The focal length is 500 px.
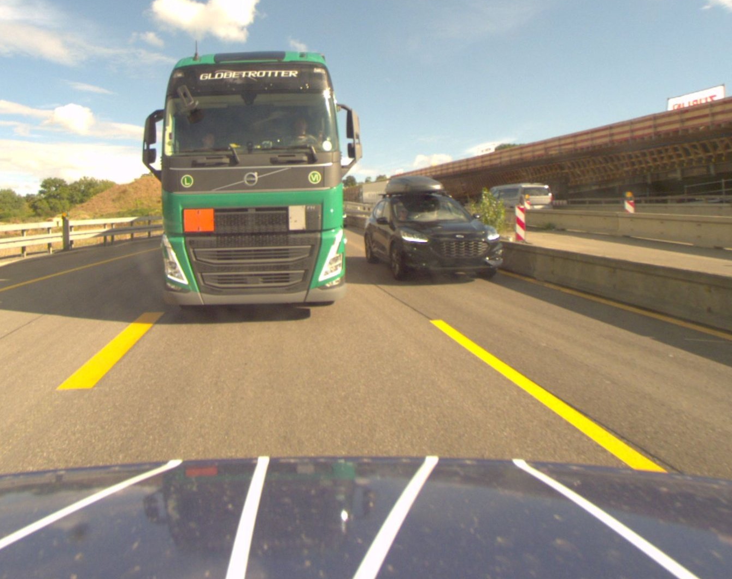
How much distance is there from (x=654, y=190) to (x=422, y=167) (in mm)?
35446

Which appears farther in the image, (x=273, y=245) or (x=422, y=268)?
(x=422, y=268)

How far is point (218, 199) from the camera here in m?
5.76

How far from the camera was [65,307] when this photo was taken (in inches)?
303

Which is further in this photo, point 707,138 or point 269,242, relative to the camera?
point 707,138

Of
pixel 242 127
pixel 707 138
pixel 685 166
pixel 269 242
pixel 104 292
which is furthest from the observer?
pixel 685 166

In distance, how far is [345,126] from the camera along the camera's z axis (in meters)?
6.82

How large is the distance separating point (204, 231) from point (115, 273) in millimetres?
7085

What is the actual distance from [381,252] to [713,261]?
24.9 ft

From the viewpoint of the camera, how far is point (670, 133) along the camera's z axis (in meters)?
32.0

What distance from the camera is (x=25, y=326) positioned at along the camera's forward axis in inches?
256

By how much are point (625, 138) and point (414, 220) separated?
27.9m

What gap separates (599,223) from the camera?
65.0 feet

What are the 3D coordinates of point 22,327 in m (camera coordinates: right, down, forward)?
(-4.95, 0.61, 6.49)

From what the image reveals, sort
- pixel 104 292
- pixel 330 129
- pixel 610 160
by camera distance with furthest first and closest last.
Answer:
pixel 610 160
pixel 104 292
pixel 330 129

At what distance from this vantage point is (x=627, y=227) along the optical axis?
18.3 m

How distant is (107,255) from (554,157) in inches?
1473

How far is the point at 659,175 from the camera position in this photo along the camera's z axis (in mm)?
36212

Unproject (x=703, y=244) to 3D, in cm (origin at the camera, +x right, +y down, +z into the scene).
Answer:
(841, -132, 1490)

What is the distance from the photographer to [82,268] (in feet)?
41.5

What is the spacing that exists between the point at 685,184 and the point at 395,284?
35.8 m

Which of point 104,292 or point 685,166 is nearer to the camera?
point 104,292

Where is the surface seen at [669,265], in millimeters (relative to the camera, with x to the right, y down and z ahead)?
(6355, -651, 12489)
